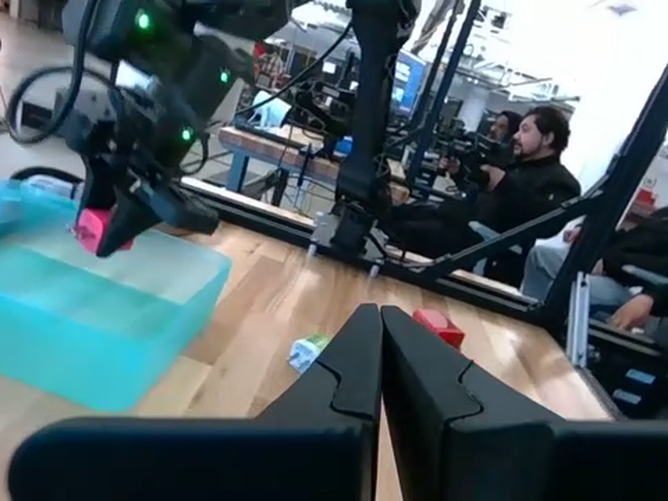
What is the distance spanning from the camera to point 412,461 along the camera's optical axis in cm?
7.7

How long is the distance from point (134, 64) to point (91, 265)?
264 millimetres

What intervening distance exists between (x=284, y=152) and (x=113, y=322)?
5.551ft

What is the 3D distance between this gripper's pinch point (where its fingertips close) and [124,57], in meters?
0.319

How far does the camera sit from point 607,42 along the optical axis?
3634 mm

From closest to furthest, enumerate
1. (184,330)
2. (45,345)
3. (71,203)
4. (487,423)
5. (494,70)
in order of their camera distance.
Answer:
1. (487,423)
2. (45,345)
3. (184,330)
4. (71,203)
5. (494,70)

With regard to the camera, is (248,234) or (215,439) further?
(248,234)

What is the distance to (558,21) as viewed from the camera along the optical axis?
12.302ft

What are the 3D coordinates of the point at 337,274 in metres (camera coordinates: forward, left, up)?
(0.724, -0.006, -0.039)

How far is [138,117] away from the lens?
0.357m

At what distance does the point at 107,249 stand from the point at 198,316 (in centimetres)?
10.1

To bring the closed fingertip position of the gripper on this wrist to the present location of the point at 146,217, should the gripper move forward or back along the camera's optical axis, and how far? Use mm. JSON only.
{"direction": "forward", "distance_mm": 268}

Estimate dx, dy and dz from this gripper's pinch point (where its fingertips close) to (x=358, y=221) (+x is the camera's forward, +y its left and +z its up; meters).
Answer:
(0.668, -0.031, 0.069)

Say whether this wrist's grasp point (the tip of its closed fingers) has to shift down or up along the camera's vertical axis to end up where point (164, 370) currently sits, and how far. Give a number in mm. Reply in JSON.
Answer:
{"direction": "down", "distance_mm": 84}

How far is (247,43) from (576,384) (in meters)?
0.592

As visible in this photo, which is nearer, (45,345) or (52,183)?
(45,345)

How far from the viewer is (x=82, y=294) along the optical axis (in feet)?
1.506

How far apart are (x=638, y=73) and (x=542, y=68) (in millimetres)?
718

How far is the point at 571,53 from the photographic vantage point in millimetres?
3766

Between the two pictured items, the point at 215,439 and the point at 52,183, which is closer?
the point at 215,439

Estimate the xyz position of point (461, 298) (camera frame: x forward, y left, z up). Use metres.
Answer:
(0.792, -0.224, -0.085)

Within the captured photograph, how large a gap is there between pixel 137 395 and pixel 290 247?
469 millimetres

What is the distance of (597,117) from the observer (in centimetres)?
375.5

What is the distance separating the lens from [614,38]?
3602 millimetres

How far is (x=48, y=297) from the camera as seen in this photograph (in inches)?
17.08

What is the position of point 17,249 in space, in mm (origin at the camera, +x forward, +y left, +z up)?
(494, 349, 1)

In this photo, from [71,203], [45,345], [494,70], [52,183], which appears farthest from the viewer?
[494,70]
